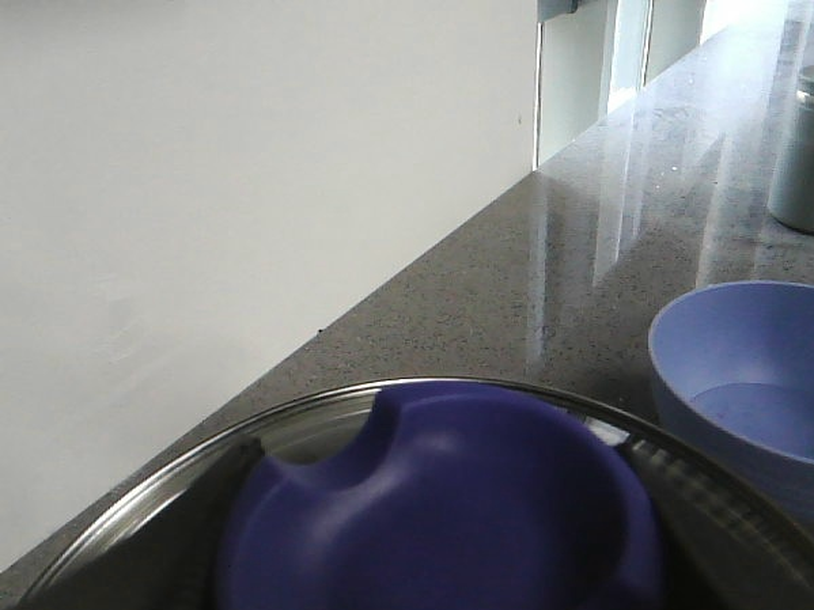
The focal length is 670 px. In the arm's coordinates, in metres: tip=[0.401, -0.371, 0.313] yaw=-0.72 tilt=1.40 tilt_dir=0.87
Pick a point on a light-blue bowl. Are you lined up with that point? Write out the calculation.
Light-blue bowl: at (763, 360)
Where the gripper would land if lowered vertically: (433, 488)
Gap right in the image ≈ 0.185 m
Gap up in the image ≈ 0.245 m
Image right, in the arm's axes = (cos(yaw), sin(yaw)) = (cos(-0.72), sin(-0.72)) = (0.752, -0.659)
Image up, in the arm's axes = (-sin(yaw), cos(yaw)) = (0.659, 0.752)
Move = gap right × image right + gap up × image up = 0.185 × (0.752, -0.659) + 0.245 × (0.659, 0.752) = (0.301, 0.062) m
Goal = tip + move = (0.401, -0.371) + (0.301, 0.062) = (0.702, -0.309) m
Length of the move = √(0.301² + 0.062²) = 0.307 m
Lined up (within 0.02 m)? 0.307 ≥ 0.02, so no
